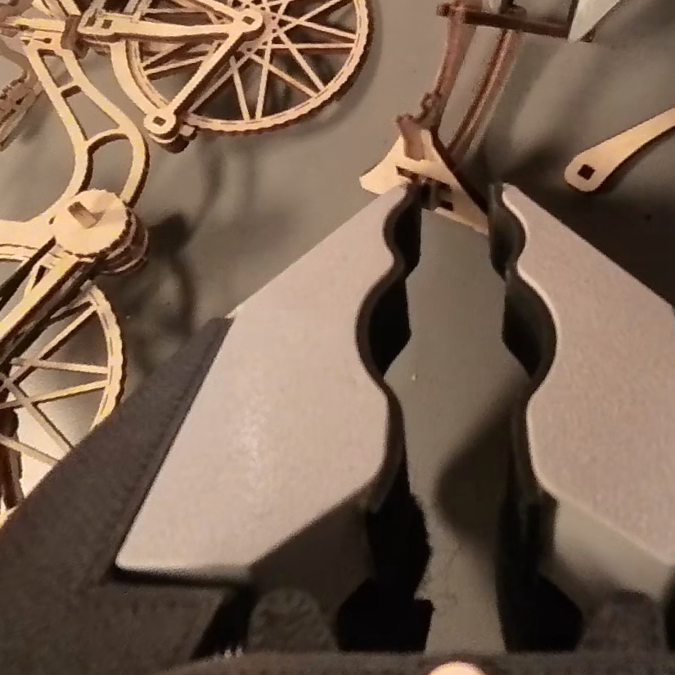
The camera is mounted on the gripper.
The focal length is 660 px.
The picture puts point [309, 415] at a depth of 8.4 cm.
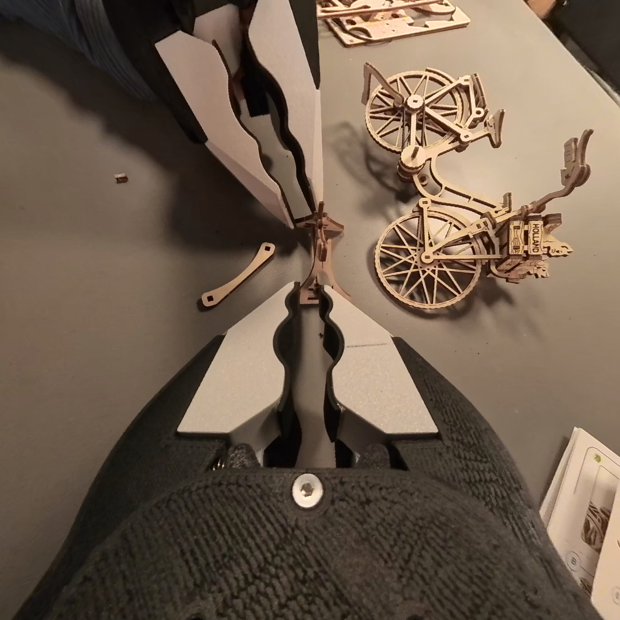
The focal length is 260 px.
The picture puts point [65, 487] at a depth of 11.6 cm.
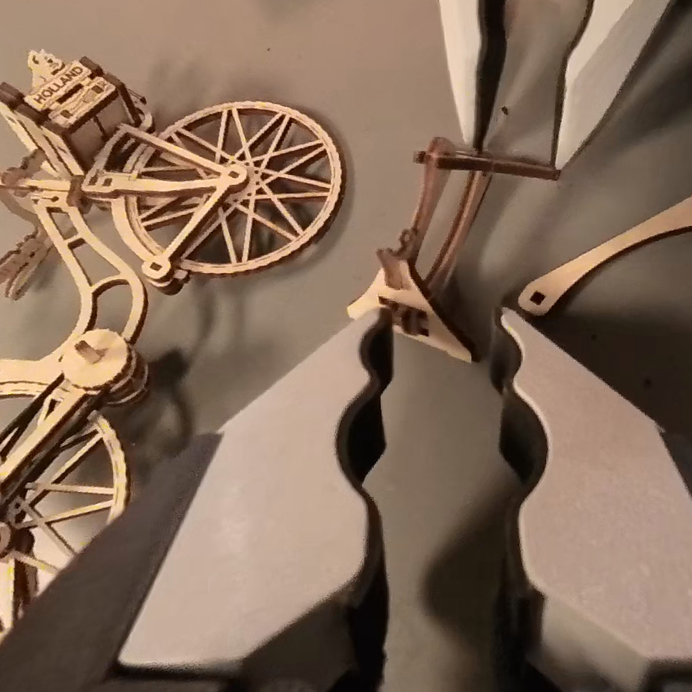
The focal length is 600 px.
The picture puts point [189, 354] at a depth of 19.5 cm.
